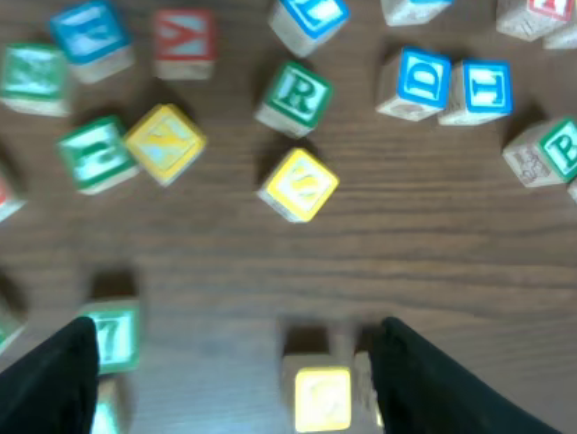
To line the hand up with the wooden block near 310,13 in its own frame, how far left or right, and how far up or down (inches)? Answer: 1.8 in right, then 1.8 in up
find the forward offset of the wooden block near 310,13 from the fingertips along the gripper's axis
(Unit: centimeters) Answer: 20.1 cm
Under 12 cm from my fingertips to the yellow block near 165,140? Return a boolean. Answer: false
